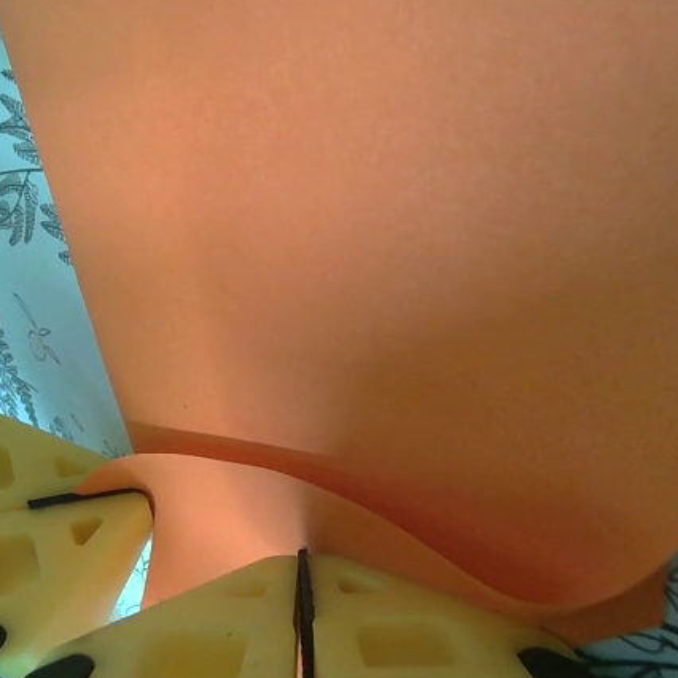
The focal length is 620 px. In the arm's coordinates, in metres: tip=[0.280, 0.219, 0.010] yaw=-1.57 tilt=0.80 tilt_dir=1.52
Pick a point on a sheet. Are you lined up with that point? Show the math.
Sheet: at (389, 250)
Going straight down, the gripper lands at: (312, 576)
Gap right in the image ≈ 0.013 m
Gap up in the image ≈ 0.053 m
Image right, in the arm's axes = (cos(yaw), sin(yaw)) = (cos(-1.57), sin(-1.57)) = (0.001, -1.000)
Image up, in the arm's axes = (-sin(yaw), cos(yaw)) = (1.000, 0.001)
Move = gap right × image right + gap up × image up = 0.013 × (0.001, -1.000) + 0.053 × (1.000, 0.001) = (0.053, -0.013) m
New position = tip + move = (0.280, 0.219) + (0.053, -0.013) = (0.333, 0.206) m
Length of the move = √(0.053² + (-0.013)²) = 0.055 m
Lined up (within 0.02 m)? 0.055 ≥ 0.02, so no
